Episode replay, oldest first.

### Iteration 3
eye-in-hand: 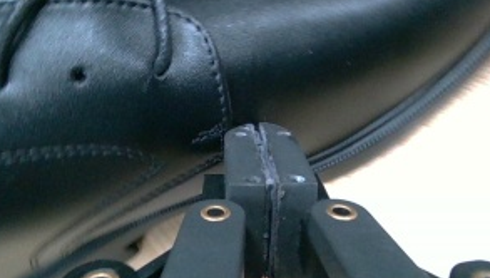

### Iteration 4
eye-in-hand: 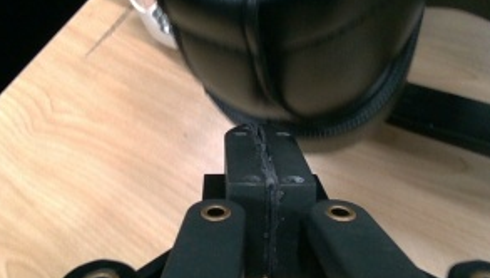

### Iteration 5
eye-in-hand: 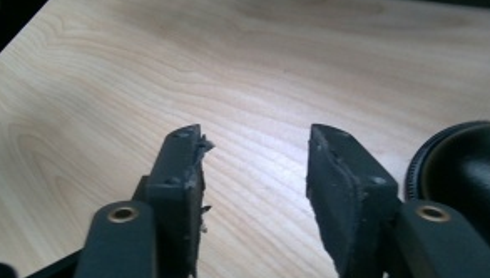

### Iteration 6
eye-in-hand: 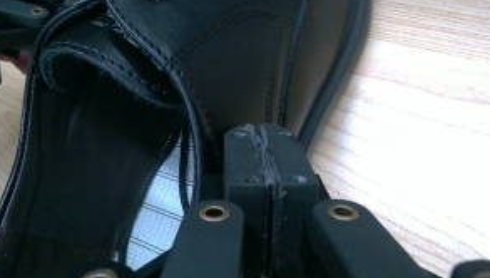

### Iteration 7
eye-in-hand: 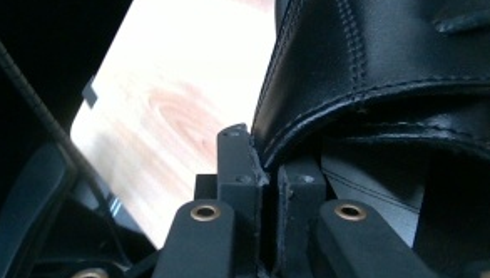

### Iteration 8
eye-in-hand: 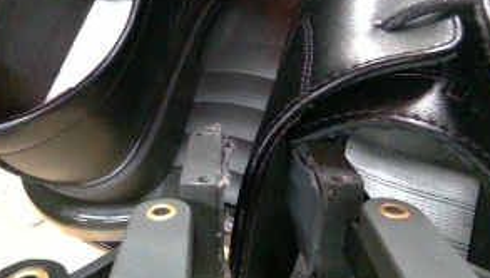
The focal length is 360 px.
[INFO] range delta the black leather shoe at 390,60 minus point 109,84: -51 millimeters.
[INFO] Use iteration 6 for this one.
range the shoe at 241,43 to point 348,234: 70 millimeters.
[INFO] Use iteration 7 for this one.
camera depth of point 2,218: 464 millimeters.
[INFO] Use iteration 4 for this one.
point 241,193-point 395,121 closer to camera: Point 241,193.
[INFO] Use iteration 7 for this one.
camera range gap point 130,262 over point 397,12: 460 millimeters.
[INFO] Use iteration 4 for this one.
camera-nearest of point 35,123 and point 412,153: Point 412,153.
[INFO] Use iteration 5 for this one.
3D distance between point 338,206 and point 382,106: 143 millimeters.
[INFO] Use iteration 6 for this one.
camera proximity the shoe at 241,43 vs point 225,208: Point 225,208.
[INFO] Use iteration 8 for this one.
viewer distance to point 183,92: 188 millimeters.
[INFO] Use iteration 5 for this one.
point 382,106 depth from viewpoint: 209 millimeters.
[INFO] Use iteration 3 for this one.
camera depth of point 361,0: 105 millimeters.
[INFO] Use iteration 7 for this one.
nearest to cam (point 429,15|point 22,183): Point 429,15.
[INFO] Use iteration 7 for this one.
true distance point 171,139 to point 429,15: 361 millimeters.
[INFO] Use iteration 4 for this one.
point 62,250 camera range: 269 millimeters.
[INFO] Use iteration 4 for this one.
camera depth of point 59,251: 269 millimeters.
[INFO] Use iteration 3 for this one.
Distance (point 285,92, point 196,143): 28 millimeters.
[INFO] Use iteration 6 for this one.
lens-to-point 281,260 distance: 84 millimeters.
